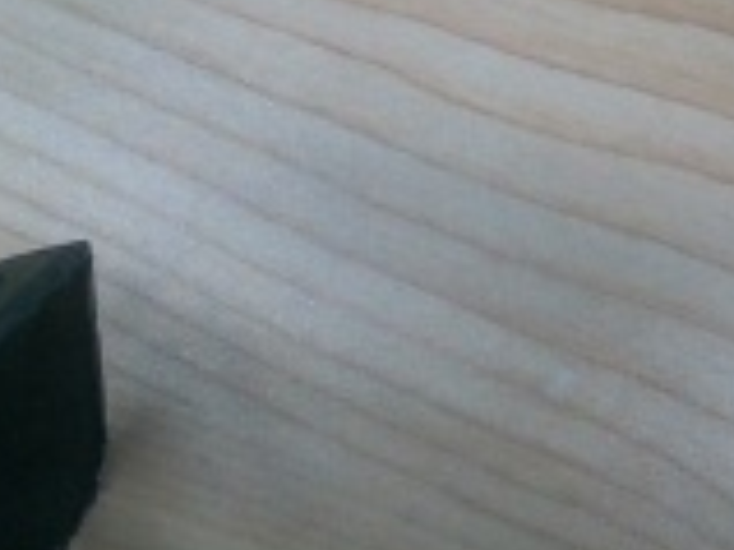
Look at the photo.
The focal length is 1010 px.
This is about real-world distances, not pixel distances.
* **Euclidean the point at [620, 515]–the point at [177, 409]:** 4.6 cm.
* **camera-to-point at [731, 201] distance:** 11.3 cm.
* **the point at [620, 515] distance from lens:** 9.9 cm.
